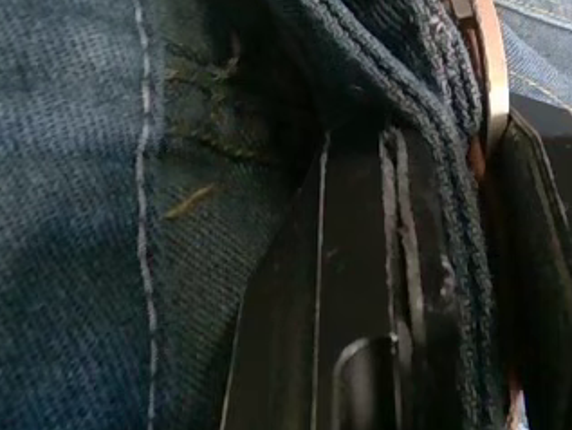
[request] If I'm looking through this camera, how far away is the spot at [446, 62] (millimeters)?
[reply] 77 millimeters.
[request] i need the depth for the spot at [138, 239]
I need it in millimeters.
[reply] 83 millimeters.
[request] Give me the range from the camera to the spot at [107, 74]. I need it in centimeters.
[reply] 8.5 centimeters.
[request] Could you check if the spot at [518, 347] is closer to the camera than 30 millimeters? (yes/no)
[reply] No.
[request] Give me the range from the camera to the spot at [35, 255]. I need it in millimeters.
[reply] 76 millimeters.
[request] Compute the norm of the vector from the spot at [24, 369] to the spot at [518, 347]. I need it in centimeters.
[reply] 4.8 centimeters.
